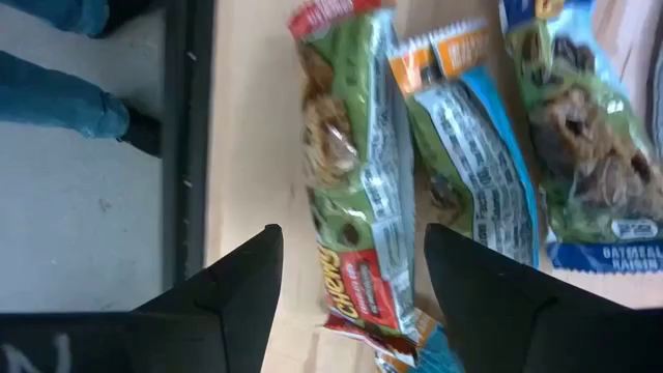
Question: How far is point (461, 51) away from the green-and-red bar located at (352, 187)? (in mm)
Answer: roughly 57 millimetres

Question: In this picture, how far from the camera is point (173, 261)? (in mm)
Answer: Approximately 145 millimetres.

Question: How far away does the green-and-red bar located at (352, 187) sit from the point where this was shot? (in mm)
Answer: It's 112 millimetres away.

